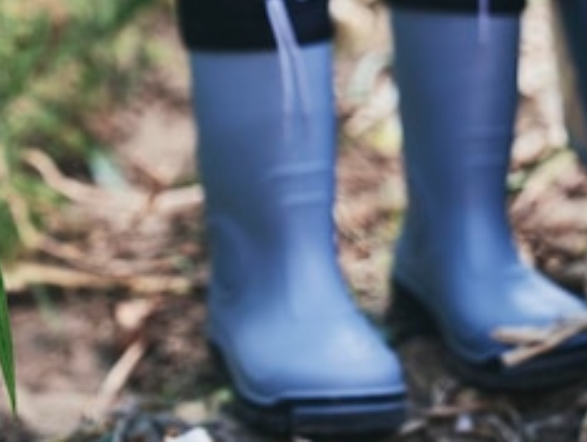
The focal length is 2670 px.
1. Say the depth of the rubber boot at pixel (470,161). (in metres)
1.57
